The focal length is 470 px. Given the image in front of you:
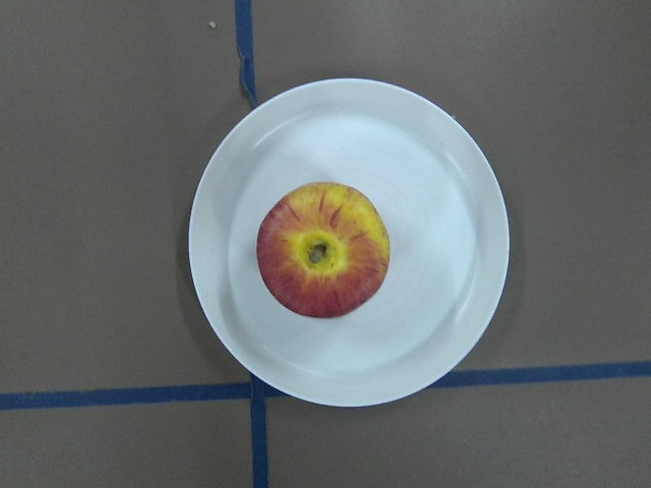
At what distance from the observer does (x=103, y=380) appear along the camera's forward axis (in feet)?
0.934

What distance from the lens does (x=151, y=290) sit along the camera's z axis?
28.5cm

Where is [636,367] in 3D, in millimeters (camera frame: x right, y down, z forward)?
(201, 79, 305)

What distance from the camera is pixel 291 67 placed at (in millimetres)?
288

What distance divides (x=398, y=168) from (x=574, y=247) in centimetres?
12.5

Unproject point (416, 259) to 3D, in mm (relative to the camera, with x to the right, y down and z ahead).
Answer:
(56, 8, 289)

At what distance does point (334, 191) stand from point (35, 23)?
20.7 cm

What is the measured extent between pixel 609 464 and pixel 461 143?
22.9cm

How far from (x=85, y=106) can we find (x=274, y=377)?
0.643 feet

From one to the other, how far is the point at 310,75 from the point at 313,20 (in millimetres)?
33

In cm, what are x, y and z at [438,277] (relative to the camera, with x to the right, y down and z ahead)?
(6.9, 1.9, 28.8)

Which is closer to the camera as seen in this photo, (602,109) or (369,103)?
(369,103)

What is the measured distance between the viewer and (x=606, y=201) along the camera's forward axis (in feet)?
0.990

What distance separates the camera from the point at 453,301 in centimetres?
28.8

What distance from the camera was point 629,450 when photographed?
305 millimetres

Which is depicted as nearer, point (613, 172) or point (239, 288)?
point (239, 288)

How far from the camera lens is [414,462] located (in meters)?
0.296

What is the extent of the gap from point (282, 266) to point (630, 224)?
0.750 ft

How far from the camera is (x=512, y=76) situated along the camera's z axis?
29.7cm

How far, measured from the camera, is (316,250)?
236 mm
